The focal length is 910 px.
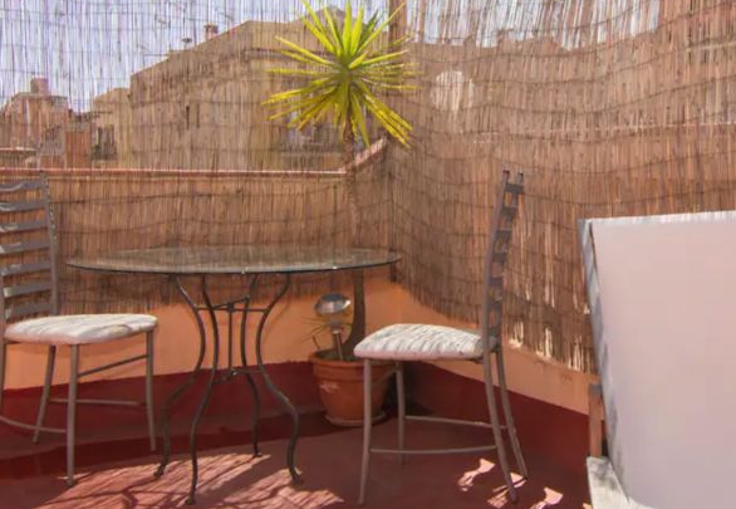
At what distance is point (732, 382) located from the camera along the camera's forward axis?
7.82 feet

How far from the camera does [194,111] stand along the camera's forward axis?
4.55 meters

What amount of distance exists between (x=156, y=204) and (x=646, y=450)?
2.89m

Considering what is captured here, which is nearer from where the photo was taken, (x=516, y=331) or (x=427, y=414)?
(x=516, y=331)

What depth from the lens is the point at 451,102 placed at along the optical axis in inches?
164

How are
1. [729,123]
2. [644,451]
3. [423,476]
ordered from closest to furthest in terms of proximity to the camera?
[644,451] → [729,123] → [423,476]

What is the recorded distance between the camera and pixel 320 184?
15.7 ft

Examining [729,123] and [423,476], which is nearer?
[729,123]

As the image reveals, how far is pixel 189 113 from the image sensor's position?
455 centimetres

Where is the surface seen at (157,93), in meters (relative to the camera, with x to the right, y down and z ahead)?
(-1.00, -0.79, 4.53)

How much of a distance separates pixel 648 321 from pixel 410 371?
7.58 feet

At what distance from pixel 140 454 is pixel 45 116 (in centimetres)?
157

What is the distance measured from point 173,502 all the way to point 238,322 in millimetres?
1341

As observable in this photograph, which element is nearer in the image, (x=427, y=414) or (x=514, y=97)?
(x=514, y=97)

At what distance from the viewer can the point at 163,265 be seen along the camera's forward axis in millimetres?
3580

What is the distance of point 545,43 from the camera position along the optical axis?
3549 mm

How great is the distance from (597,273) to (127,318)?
6.98 ft

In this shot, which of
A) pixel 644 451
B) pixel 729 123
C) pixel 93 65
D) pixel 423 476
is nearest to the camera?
pixel 644 451

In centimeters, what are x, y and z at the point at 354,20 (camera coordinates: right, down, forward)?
(-6, -112, 433)

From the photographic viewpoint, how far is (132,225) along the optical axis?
4.52m

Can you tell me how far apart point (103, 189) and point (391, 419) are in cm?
173

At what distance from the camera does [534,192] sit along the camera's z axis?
362cm

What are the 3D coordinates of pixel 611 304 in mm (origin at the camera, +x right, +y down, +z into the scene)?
(685, 141, 2535)
